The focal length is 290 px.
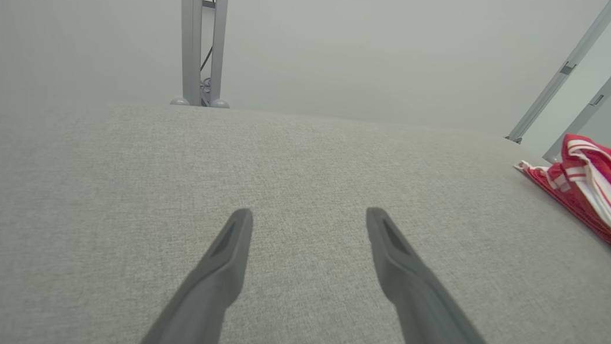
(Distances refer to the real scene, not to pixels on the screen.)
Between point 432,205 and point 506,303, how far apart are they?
0.093 metres

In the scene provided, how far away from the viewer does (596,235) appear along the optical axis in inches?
11.83

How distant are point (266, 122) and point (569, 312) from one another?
12.45 inches

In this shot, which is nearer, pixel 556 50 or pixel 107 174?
pixel 107 174

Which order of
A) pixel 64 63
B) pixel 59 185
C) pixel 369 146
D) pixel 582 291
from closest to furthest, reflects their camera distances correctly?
pixel 59 185 → pixel 582 291 → pixel 369 146 → pixel 64 63

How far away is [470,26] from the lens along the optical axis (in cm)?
63.5

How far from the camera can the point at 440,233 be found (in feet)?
0.749

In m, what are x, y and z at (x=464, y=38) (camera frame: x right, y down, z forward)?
(0.364, -0.306, 0.650)

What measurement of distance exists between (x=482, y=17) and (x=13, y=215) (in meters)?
0.817

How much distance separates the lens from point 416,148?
1.192 feet

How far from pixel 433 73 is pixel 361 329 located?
69.3cm

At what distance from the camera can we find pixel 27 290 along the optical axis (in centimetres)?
12.8

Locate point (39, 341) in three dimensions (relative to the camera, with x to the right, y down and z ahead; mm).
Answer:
(-109, 70, 114)

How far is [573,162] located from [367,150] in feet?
0.763

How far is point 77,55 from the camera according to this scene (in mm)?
477

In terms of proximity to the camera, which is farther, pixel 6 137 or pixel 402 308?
pixel 6 137

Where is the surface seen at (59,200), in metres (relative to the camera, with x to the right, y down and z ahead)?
(-0.148, 0.017, 0.172)

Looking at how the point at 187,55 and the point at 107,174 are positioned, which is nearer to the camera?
the point at 107,174

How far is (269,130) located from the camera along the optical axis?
1.020 feet

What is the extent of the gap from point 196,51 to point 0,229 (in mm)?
465

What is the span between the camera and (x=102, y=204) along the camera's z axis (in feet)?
0.580

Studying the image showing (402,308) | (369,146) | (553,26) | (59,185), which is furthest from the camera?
(553,26)

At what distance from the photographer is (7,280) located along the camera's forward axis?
129mm
